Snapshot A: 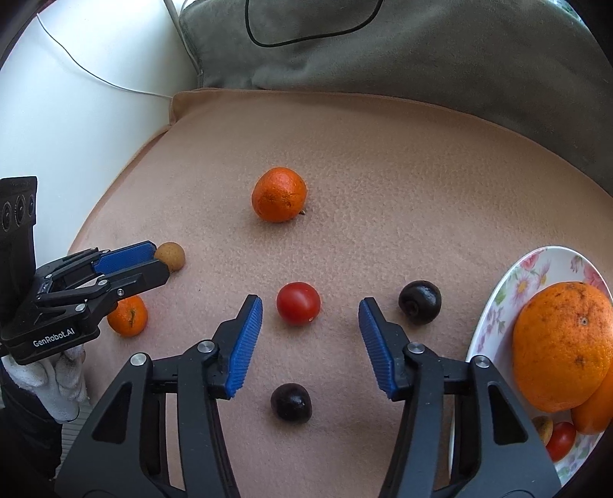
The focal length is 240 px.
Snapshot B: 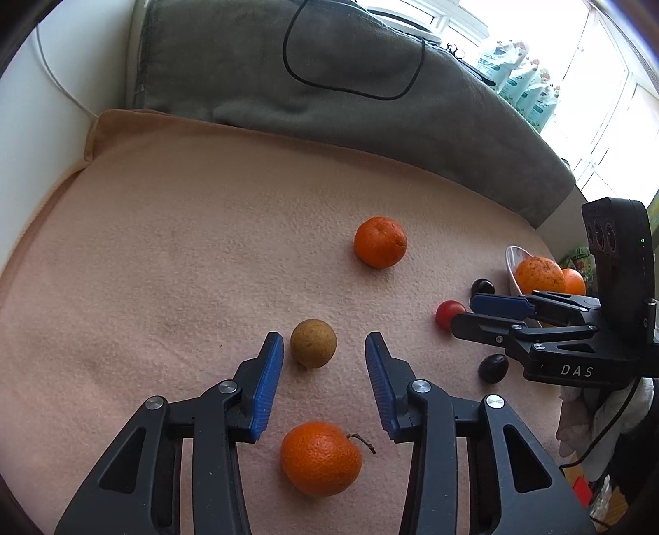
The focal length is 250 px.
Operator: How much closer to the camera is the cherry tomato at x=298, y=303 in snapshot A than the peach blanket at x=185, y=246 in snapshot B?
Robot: 3 cm
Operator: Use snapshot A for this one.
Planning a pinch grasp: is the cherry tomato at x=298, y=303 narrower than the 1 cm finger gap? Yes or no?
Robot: no
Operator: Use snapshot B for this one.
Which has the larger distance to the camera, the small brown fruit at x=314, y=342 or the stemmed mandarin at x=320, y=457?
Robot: the small brown fruit
